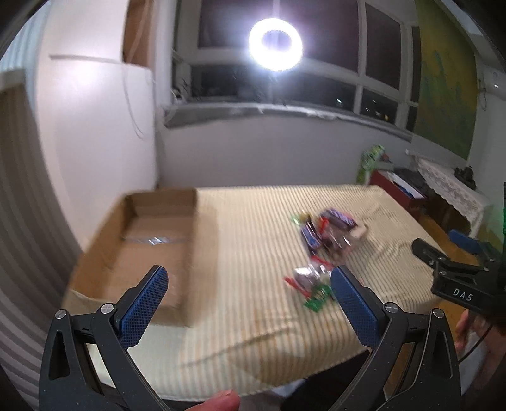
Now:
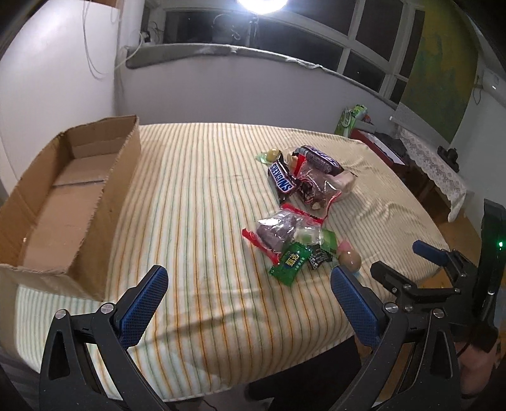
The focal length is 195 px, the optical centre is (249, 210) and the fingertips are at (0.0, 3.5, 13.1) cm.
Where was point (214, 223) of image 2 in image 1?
[264, 272]
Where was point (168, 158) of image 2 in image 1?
[223, 222]
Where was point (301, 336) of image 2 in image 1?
[325, 345]
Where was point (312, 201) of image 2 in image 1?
[333, 253]
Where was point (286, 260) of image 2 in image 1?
[315, 296]
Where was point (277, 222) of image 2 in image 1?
[308, 270]
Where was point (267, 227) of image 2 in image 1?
[301, 274]
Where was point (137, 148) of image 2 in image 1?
[199, 215]
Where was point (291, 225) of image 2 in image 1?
[318, 273]
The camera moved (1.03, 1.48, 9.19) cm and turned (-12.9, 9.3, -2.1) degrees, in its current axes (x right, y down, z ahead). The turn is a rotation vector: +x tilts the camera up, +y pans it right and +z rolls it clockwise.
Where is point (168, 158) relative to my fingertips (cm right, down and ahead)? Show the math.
Same point in image 1: (223, 222)
Lens distortion: too large to triangulate
Estimated depth ≈ 26.8 cm
Right of the camera ≈ -12.1 cm
Down from the camera ≈ -7.7 cm
Offset = (right, down, depth) - fingertips = (-12.1, -7.7, 26.8) - (0.0, 3.5, 13.1) = (-12.1, -11.2, 13.7) cm
If I closed now, would that point be between the fingertips? no
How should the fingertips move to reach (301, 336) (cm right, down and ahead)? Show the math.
Same point in image 1: (325, 345)
Lens distortion: too large to triangulate
Estimated depth ≈ 13.5 cm
Right of the camera ≈ 4.4 cm
Down from the camera ≈ 10.6 cm
Offset = (right, down, depth) - fingertips = (4.4, 10.6, 13.5) - (0.0, 3.5, 13.1) = (4.4, 7.1, 0.4) cm
If I closed now, would that point be between the fingertips? no
